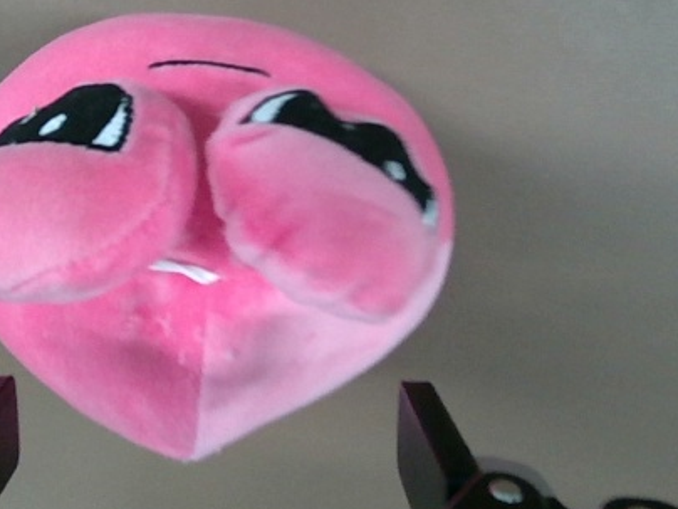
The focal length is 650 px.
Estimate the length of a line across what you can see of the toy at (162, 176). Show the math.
Real span: about 14.5 cm
Edges: (46, 46), (345, 380)
Span in the image = sqrt((345 - 46)^2 + (380 - 46)^2) = 448 px
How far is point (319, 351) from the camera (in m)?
0.194
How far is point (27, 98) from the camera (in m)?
0.192
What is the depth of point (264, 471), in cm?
34.5
